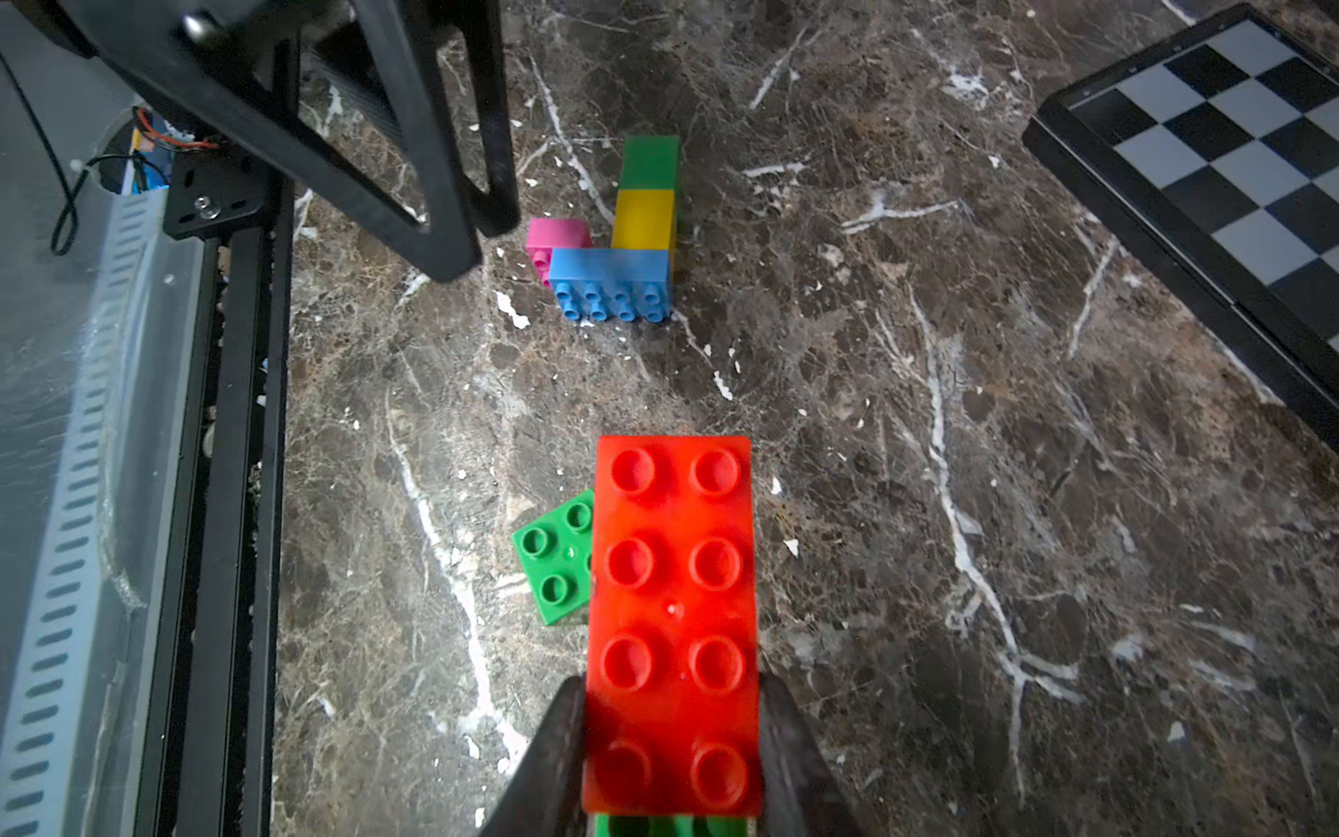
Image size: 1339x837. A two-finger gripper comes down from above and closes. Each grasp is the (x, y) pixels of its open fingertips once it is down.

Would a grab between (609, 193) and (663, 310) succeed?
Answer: No

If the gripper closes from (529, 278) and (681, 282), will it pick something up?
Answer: Yes

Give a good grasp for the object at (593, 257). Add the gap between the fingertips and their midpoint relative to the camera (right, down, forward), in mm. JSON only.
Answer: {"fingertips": [[530, 273], [681, 274]], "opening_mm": 90, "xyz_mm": [-34, -85, 275]}

